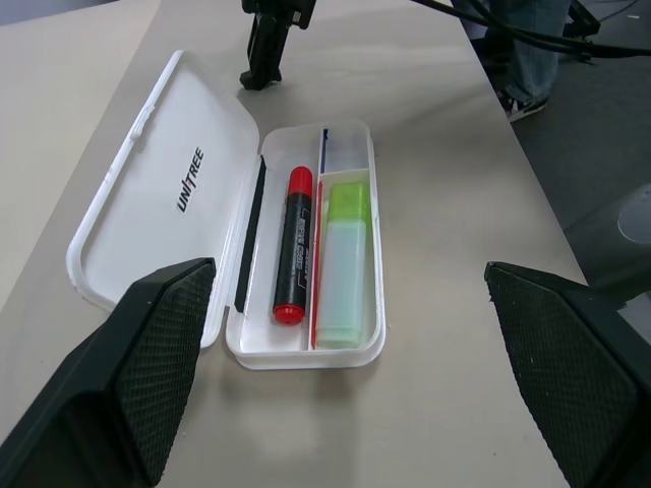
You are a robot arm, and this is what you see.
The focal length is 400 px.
Operator: Where along the depth axis is pixel [126, 349], counting from the camera (centimeters)? Just the number.
Robot: 6.0
Operator: How far is pixel [77, 258] from where the picture was taken (centimeters)? Just the number.
Robot: 13.2
Operator: Measure the straight-line distance from the pencil case at [204, 194] to pixel [156, 403]. Give it in centimeters. Just the number.
Robot: 15.3
Operator: I need to know which of the pencil case at [204, 194] and pixel [156, 403] is farther from the camera.
Robot: pencil case at [204, 194]
Operator: From the camera, how far is the red marker at [292, 245] (centimeters)? Just the number.
Robot: 22.5
Operator: Does pixel [72, 163] appear deeper in the image than pixel [213, 193]?
Robot: yes
Operator: How far is pixel [143, 120] from me, looking through this camera (centimeters)? Just the number.
Robot: 17.4
Operator: Pixel [122, 211] is how far from the camera (centimeters)? Just the number.
Robot: 15.6
